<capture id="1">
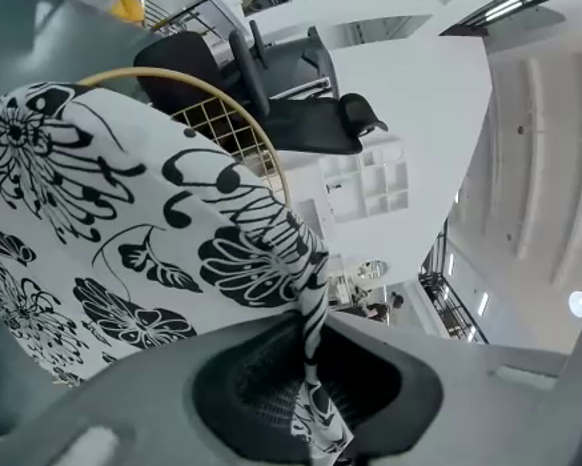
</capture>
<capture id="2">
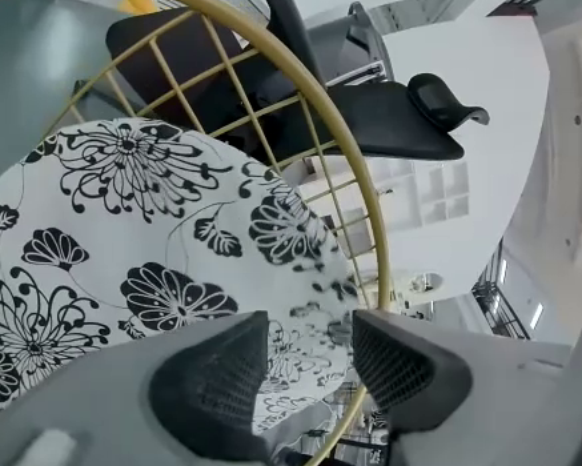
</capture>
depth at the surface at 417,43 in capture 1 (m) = 1.64
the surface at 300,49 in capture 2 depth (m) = 0.19
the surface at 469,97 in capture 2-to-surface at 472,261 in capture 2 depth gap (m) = 0.90
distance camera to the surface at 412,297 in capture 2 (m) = 2.87
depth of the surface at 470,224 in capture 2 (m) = 2.05
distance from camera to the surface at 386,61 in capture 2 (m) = 0.79
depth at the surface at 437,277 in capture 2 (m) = 2.60
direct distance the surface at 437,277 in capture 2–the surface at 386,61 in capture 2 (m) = 2.97
